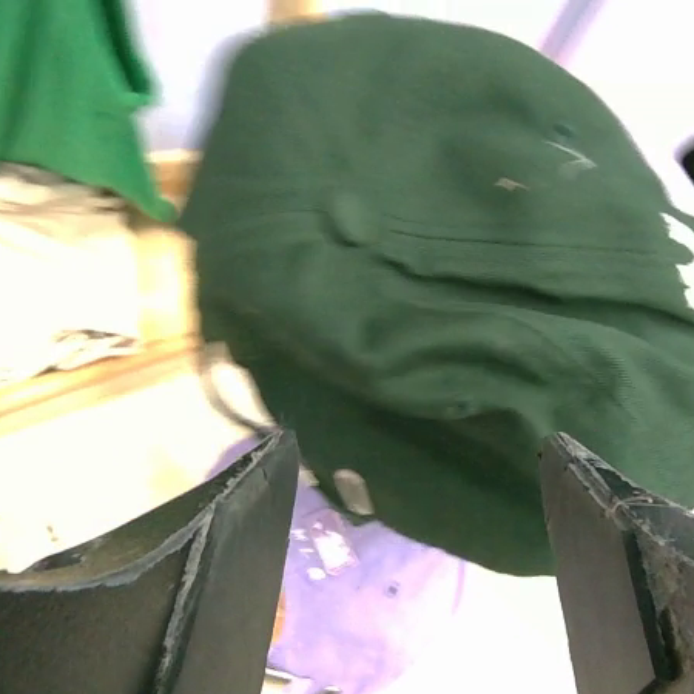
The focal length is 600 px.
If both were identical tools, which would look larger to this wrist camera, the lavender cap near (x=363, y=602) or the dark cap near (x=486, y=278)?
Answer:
the dark cap
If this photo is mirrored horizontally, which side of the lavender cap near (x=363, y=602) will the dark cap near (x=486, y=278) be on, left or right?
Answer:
left
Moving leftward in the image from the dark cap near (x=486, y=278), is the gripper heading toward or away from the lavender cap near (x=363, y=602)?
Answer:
toward
